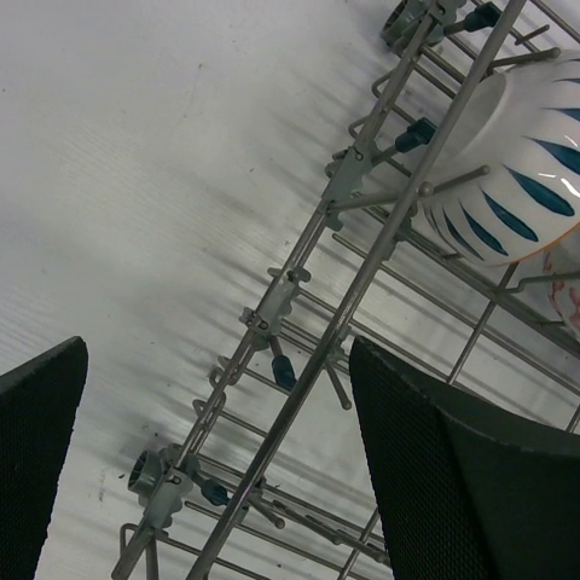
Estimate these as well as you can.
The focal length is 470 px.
fingertip-to-striped bowl near column 538, row 123 lateral offset: 13.7 cm to the right
forward end effector travel left to the striped bowl near column 538, row 123: 10.5 cm
